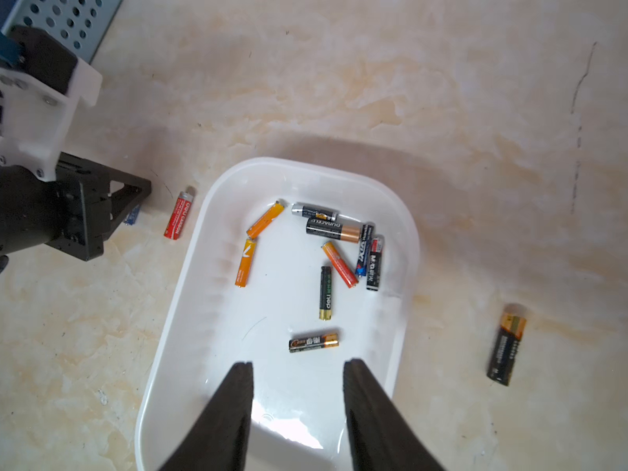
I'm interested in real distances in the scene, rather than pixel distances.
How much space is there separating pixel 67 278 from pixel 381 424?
1.239 feet

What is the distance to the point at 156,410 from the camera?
0.663 ft

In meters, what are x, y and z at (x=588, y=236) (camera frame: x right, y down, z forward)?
(0.216, 0.000, 0.226)

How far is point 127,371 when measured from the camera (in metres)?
0.262

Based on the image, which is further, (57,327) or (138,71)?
(138,71)

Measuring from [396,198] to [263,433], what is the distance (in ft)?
0.717

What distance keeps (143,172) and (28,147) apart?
0.125 metres

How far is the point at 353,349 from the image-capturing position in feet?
0.766

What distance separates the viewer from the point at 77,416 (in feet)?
0.859

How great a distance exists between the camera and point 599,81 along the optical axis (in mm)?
244

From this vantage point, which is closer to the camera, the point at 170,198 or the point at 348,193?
the point at 348,193

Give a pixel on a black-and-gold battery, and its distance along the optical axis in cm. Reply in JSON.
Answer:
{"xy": [506, 345], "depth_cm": 21.1}

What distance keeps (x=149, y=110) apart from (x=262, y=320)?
275 mm

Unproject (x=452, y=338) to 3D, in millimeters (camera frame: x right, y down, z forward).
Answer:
(113, 79, 227)

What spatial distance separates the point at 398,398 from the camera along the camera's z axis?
0.740ft

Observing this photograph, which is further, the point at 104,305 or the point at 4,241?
the point at 104,305

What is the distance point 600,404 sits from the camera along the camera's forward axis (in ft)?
0.682

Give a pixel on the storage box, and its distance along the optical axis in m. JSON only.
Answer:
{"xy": [274, 309], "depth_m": 0.248}

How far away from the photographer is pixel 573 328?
21.7 cm
